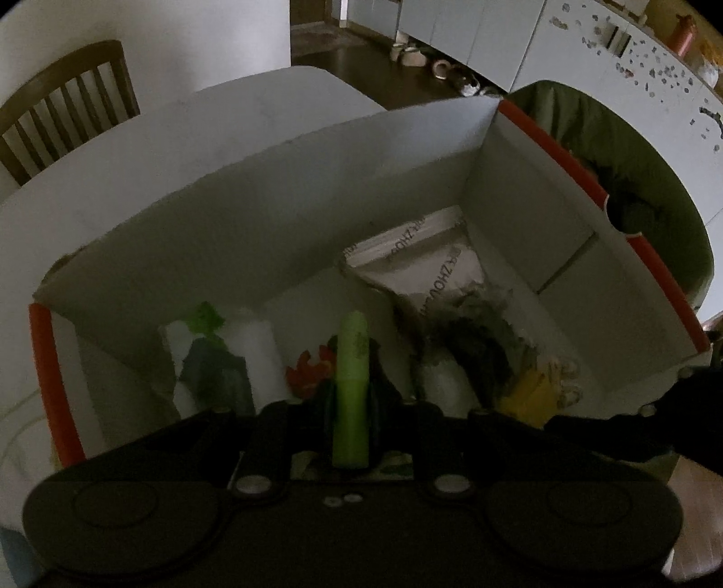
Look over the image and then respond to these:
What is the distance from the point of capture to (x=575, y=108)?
1.288 feet

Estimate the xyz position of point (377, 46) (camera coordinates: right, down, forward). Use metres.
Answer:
(0.158, -1.823, 1.890)

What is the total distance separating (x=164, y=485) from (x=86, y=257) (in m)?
0.10

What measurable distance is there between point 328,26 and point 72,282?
2919mm

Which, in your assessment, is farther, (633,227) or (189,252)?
(633,227)

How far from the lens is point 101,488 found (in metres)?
0.04

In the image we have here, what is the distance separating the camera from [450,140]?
0.589 ft

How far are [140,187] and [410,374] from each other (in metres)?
0.27

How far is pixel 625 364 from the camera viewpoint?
167 millimetres

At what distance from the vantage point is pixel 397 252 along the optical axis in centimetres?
18.3

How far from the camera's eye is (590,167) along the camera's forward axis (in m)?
0.41

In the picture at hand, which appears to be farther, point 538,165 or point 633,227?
point 633,227

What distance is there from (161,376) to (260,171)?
0.13 m

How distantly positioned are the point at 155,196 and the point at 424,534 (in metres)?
0.30

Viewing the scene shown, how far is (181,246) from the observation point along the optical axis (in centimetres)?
12.8

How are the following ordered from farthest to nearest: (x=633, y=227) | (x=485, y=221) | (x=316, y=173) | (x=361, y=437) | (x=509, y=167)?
1. (x=633, y=227)
2. (x=485, y=221)
3. (x=509, y=167)
4. (x=316, y=173)
5. (x=361, y=437)

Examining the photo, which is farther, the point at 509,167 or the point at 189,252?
the point at 509,167

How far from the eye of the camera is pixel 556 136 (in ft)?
1.42

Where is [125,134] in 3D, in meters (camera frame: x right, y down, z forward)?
(-0.259, -0.189, 0.276)

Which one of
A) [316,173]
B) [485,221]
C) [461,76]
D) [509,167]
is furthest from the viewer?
[461,76]

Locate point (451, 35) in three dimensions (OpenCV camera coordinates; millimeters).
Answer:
(556, -1549, 1441)

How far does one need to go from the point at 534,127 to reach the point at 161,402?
0.28 meters

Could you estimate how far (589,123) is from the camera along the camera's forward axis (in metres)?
0.39
